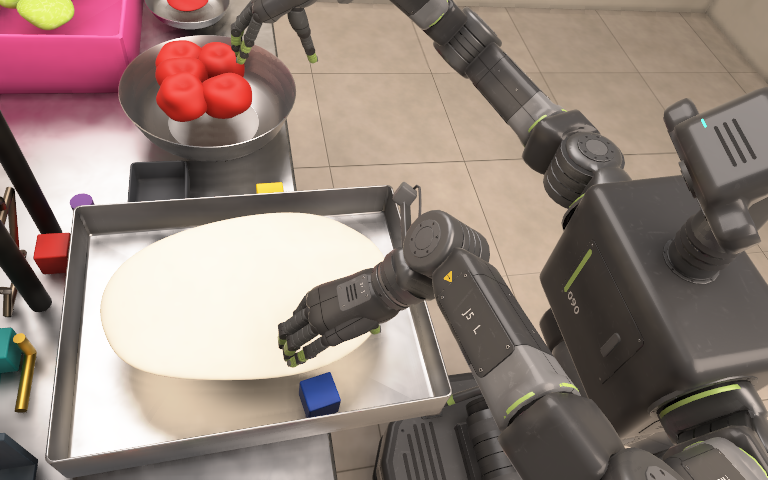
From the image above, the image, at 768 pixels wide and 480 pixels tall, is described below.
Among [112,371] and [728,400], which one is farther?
[112,371]

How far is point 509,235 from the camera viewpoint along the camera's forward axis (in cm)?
226.4

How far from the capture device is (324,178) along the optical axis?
7.527 ft

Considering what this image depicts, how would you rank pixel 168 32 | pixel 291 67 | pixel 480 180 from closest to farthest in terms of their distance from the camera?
1. pixel 168 32
2. pixel 480 180
3. pixel 291 67

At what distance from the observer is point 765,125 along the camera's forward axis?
51.8cm

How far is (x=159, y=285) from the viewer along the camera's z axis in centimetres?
83.3

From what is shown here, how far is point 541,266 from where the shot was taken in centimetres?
219.5

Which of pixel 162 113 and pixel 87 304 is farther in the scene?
pixel 162 113

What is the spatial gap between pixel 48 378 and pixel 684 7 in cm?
398.0

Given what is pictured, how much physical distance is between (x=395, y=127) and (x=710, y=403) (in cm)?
204.2

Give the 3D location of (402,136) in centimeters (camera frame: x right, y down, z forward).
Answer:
(8.3, -46.2, 251.0)

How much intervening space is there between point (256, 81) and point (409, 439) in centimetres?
96.8

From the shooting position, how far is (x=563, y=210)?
7.844 feet

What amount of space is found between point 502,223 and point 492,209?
0.254 feet

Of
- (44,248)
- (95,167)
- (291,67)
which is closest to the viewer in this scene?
(44,248)

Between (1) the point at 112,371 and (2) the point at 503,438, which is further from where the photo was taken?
(1) the point at 112,371

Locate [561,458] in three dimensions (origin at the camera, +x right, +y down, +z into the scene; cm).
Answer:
(12.7, 15.6, 40.2)

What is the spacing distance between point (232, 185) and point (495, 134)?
68.90 inches

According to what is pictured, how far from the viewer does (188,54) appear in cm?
110.3

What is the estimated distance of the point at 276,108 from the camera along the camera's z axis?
1.218 meters

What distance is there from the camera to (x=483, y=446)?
1397 mm

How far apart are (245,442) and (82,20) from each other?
108.6 centimetres

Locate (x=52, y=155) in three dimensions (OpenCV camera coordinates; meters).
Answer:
(-0.642, -0.164, 1.089)
